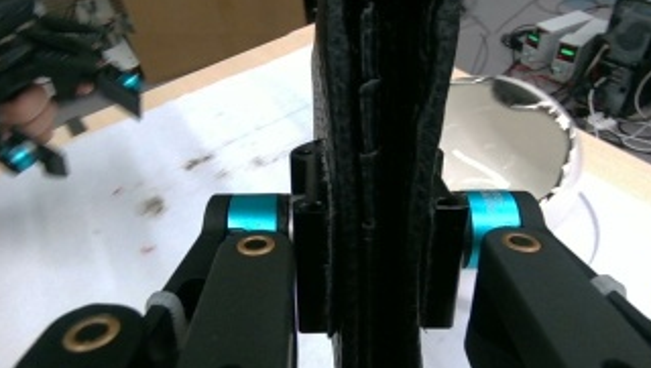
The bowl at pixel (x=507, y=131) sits 0.31 metres from the camera.
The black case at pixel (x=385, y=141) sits 0.08 metres from the camera.
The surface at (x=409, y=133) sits 0.08 metres from the camera.
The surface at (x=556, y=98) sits 1.51 metres from the camera.
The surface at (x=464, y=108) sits 0.32 metres from the camera.
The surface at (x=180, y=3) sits 1.71 metres from the camera.
